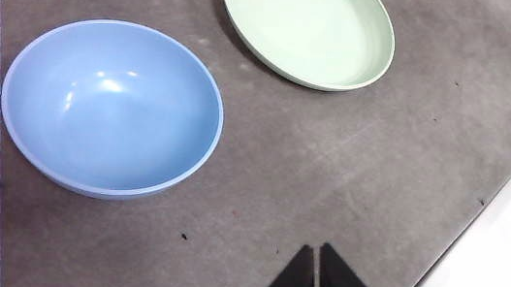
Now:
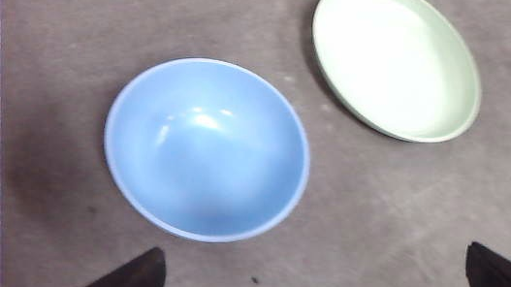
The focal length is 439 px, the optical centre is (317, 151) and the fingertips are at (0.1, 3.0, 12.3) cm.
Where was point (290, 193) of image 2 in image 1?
[207, 145]
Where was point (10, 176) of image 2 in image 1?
out of view
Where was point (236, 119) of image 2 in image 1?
[143, 80]
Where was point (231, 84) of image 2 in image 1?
[133, 44]
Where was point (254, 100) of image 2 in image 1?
[160, 58]
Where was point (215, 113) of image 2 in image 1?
[120, 76]
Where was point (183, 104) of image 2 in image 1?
[85, 69]
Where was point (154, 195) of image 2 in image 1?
[64, 160]
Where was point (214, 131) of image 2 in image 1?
[122, 95]
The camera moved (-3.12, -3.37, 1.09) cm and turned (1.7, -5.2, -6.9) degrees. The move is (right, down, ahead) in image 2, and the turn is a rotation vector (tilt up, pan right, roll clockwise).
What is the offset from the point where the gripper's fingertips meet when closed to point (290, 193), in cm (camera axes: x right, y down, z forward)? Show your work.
Same point in image 1: (207, 145)
Lens distortion: small
Without the rotation = (207, 145) rotated by (-1.7, 5.2, 6.9) degrees = (249, 147)
Parallax in y = 147 - 193 = -46 px
Pixels from centre = 147 - 151 = -4 px
Depth = (focal length * move down - pixels from centre * move ahead) / parallax = (439 * (-3.37) - (-4) * 1.09) / (-46) = (-1479.43 - (-4.36)) / (-46) = -1475.07 / (-46) = 32.1 cm
Right of the camera = (x - centre x) * depth / focal length = (290 - 317) * 32.1 / 439 = -2.0 cm
Down from the camera = (y - centre y) * depth / focal length = (193 - 151) * 32.1 / 439 = 3.1 cm
From the fingertips = (right, down, depth) - fingertips = (-2.0, 3.1, 32.1) - (0.1, 3.0, 12.3) = (-2.1, 0.1, 19.8) cm
Would the fingertips close on that exact spot? no
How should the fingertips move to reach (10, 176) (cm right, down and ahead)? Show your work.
Same point in image 1: out of view, so can't triangulate
Depth by eye: about 29.2 cm
Right of the camera = (x - centre x) * depth / focal length = (10 - 317) * 29.2 / 439 = -20.4 cm
Down from the camera = (y - centre y) * depth / focal length = (176 - 151) * 29.2 / 439 = 1.7 cm
From the fingertips = (right, down, depth) - fingertips = (-20.4, 1.7, 29.2) - (0.1, 3.0, 12.3) = (-20.5, -1.3, 16.9) cm
Would the fingertips close on that exact spot? no
